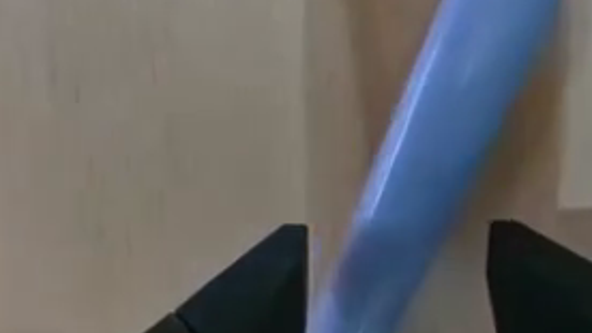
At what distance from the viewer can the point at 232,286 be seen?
81 millimetres

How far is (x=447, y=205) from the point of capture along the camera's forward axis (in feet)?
0.38

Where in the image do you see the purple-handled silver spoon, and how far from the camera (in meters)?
[425, 175], 0.113 meters

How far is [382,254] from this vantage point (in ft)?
0.38

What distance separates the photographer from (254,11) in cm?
11.5

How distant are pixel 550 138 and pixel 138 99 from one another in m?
0.07

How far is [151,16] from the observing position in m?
0.12

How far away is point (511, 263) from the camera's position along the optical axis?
92 mm

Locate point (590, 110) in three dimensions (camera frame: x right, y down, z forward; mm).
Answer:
(52, -10, 118)

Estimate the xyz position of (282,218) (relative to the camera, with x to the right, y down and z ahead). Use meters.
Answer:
(-0.002, 0.009, 0.123)

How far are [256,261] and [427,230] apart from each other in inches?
1.45

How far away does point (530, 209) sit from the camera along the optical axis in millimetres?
122

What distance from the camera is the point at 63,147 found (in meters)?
0.12

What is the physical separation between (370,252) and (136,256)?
0.04 meters

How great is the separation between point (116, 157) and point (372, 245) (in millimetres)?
46
